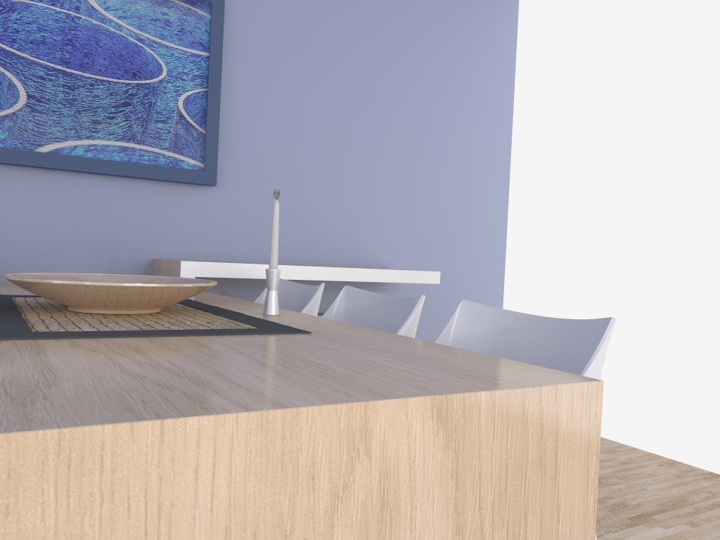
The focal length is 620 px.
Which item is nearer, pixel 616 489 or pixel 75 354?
pixel 75 354

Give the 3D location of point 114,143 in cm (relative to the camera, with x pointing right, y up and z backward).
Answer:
(-106, 55, -268)

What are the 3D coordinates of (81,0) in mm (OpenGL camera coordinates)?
(-1160, 1122, -2594)

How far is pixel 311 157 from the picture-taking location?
3.25m

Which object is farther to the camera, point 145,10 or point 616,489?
point 145,10

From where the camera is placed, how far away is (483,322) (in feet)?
4.93

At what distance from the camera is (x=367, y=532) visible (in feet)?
2.33

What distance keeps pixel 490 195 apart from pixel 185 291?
9.06 feet

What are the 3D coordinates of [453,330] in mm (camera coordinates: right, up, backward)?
(228, -149, -1529)

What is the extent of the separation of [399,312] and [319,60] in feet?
6.14

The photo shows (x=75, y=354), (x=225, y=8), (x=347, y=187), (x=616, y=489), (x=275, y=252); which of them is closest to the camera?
(x=75, y=354)

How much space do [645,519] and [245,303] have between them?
5.28 ft

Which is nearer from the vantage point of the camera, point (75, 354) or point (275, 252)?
point (75, 354)

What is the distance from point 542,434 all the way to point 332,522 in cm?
33

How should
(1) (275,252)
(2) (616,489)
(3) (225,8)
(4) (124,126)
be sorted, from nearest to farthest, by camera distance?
(1) (275,252) < (2) (616,489) < (4) (124,126) < (3) (225,8)

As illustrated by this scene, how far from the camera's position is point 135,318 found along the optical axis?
4.62ft

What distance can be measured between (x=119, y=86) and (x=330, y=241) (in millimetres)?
1258

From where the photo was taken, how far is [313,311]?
218cm

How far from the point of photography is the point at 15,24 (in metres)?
2.48

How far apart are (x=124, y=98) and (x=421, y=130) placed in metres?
1.65

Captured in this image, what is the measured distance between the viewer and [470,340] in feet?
4.96

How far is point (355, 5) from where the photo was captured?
334 centimetres

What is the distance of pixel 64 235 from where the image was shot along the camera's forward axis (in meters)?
2.66
